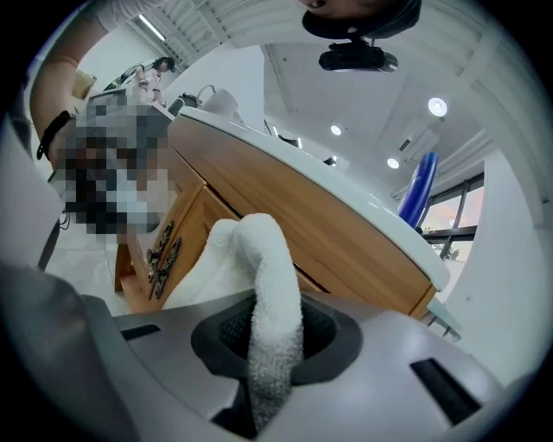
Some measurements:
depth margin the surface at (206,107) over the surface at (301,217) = 14 centimetres.
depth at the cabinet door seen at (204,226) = 15 centimetres.
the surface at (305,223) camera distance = 12 centimetres.
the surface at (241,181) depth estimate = 15 centimetres.
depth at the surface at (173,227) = 17 centimetres.
